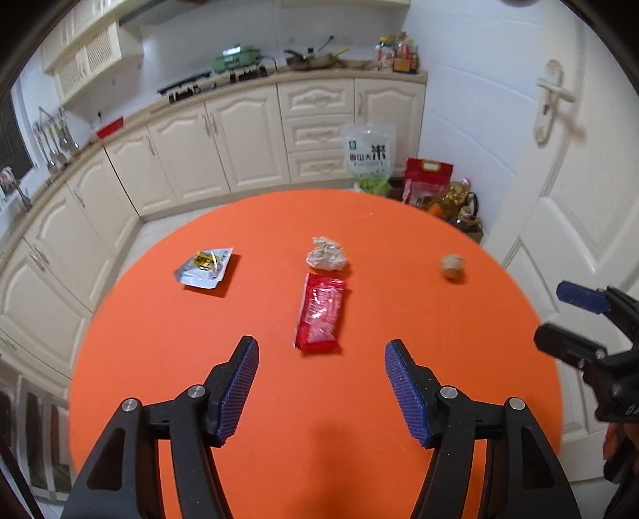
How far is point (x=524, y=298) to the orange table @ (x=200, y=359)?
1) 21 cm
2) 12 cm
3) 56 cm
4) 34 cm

4

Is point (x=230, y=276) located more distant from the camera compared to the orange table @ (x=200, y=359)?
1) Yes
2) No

1

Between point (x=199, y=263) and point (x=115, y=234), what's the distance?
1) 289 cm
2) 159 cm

2

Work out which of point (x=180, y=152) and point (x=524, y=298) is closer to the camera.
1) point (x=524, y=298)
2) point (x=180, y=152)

1

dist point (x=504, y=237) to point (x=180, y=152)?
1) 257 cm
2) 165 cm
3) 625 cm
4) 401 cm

2

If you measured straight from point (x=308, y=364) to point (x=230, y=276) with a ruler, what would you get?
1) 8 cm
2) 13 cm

2

